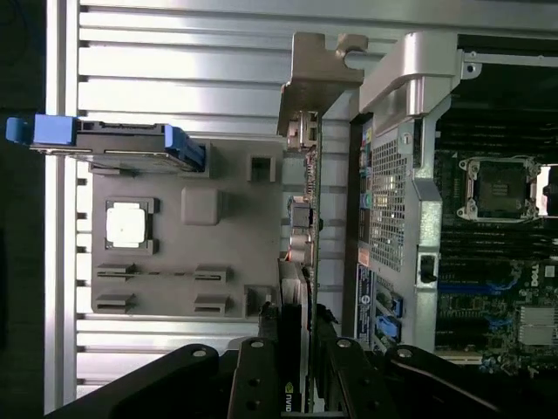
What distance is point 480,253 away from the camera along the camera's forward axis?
399mm

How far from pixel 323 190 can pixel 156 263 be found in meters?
0.215

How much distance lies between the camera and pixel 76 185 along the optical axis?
0.403 meters

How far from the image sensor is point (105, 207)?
0.384 m

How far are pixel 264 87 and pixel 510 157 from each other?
0.299 m

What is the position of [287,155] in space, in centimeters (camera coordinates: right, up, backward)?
(1.1, 6.8, -40.8)

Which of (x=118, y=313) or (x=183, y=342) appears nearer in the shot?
(x=118, y=313)

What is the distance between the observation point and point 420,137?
0.852 ft

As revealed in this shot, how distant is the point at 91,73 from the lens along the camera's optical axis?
399 millimetres

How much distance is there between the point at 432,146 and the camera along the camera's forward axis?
0.846ft

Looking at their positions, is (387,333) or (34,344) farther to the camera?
(34,344)

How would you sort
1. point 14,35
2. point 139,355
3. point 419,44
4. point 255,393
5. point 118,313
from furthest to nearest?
point 14,35
point 139,355
point 118,313
point 419,44
point 255,393

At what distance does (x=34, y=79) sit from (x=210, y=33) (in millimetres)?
1183

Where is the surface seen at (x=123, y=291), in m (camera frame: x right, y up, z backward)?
(-0.181, -0.092, -0.399)

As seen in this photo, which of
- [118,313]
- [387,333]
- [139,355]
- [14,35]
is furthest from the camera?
[14,35]

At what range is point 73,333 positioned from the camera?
408mm

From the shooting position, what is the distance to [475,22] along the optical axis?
0.406 metres

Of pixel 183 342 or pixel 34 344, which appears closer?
pixel 183 342

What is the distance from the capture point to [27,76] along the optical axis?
4.023ft

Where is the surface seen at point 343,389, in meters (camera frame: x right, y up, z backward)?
(0.016, -0.042, -0.081)

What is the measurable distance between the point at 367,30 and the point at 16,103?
1.350 metres

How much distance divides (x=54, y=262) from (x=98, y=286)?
0.061m

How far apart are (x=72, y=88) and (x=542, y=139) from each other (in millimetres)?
551
